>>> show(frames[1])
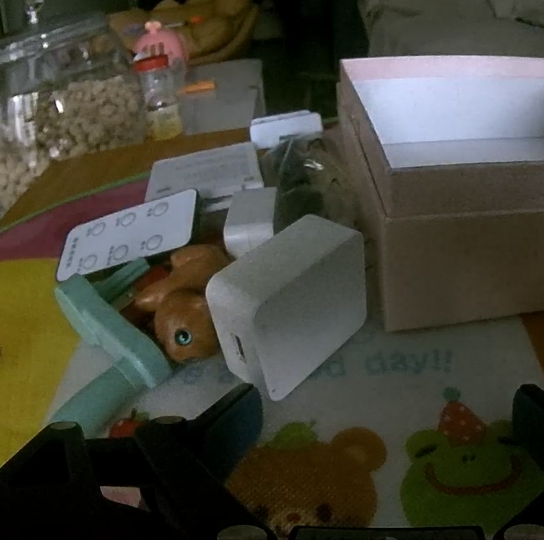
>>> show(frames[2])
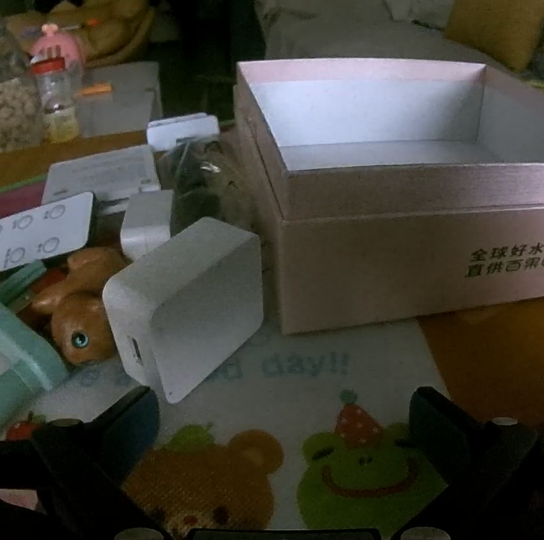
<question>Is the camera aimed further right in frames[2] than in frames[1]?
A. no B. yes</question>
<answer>B</answer>
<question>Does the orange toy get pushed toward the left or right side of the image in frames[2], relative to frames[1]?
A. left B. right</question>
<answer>A</answer>
